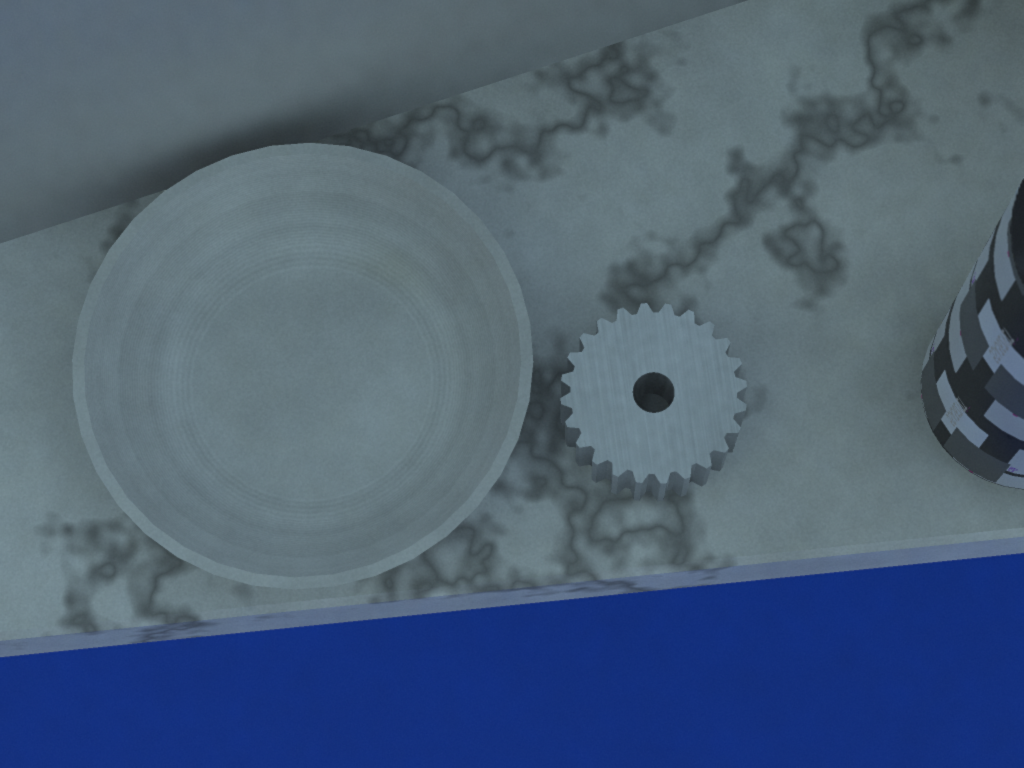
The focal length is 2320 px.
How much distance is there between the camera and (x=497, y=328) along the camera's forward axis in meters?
0.589

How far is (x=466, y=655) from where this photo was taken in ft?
4.785

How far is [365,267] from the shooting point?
1.992 feet

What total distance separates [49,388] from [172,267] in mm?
46

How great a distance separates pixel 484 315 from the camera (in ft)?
1.945

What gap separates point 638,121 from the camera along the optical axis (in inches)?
24.45

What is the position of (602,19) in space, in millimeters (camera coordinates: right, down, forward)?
(24, -96, 608)

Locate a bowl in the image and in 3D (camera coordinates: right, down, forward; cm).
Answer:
[302, 366], at (-5.4, -0.5, 60.2)

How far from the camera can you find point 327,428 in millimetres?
598

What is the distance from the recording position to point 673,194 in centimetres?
61.6

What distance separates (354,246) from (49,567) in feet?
0.375

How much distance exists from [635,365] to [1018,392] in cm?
10.5

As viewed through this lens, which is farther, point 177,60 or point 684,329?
point 684,329

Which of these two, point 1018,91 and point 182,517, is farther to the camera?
point 1018,91

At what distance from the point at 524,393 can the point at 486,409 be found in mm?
15

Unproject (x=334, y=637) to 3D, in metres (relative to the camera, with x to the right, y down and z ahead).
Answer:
(-0.112, 0.160, 1.463)

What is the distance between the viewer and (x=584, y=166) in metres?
0.618

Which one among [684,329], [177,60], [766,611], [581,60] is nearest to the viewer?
[177,60]
